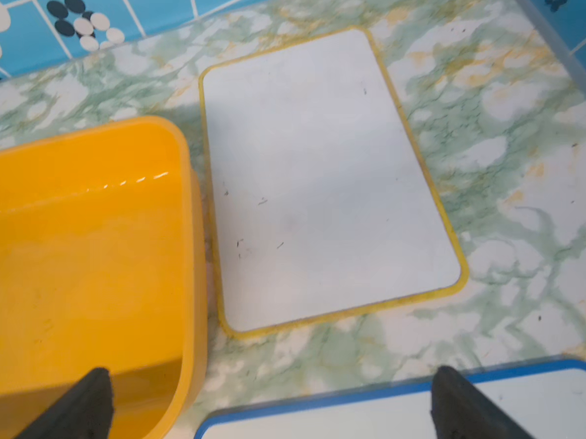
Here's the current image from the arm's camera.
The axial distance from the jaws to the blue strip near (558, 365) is 10.0 cm.
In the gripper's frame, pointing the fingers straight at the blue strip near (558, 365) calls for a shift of 21.1 cm right and 11.5 cm down.
